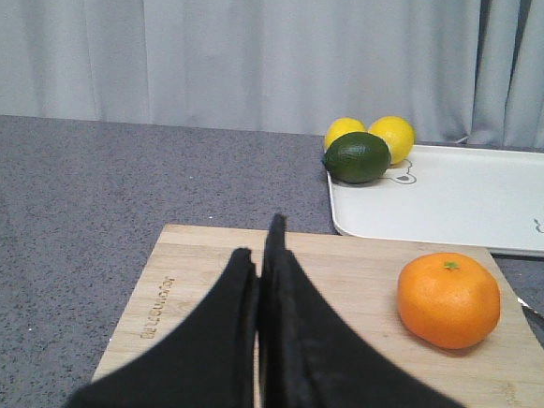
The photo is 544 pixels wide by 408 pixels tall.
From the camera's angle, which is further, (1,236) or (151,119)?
(151,119)

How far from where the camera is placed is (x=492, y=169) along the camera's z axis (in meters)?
0.674

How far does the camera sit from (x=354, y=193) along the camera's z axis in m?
0.594

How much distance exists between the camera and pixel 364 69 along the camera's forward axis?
71.3cm

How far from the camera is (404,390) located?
0.064 metres

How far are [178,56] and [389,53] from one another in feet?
1.080

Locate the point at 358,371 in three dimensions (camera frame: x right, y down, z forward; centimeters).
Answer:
(1.3, 2.4, 6.9)

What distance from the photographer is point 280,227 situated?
0.134m

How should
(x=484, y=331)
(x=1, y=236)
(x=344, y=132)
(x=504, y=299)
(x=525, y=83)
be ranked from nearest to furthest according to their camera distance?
(x=484, y=331), (x=504, y=299), (x=1, y=236), (x=344, y=132), (x=525, y=83)

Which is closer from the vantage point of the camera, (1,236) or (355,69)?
(1,236)

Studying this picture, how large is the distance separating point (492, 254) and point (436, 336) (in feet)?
0.633

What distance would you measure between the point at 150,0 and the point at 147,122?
19.6 centimetres

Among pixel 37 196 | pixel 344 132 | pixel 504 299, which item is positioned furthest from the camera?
pixel 344 132

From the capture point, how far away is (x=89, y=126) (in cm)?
75.4

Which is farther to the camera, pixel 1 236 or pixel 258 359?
pixel 1 236

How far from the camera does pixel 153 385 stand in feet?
0.204

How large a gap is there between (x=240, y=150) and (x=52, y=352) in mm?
413

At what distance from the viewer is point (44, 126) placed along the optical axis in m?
0.745

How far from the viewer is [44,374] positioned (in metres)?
0.337

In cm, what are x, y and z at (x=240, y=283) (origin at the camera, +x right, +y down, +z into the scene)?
(-0.7, 1.7, 10.2)

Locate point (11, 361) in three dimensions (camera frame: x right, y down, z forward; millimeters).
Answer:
(-192, 116, 346)

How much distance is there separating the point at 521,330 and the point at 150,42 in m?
0.616

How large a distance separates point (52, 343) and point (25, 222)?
19.5cm
